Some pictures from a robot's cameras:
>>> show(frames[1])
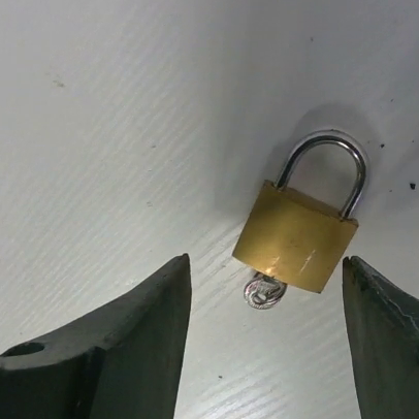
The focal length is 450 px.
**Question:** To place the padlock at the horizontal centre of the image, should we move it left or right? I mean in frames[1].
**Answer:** left

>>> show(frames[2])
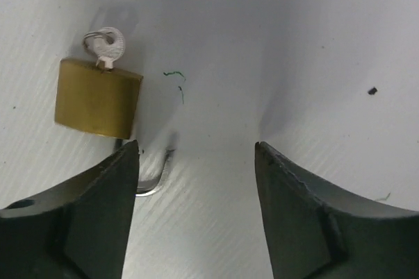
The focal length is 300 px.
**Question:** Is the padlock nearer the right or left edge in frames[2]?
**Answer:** left

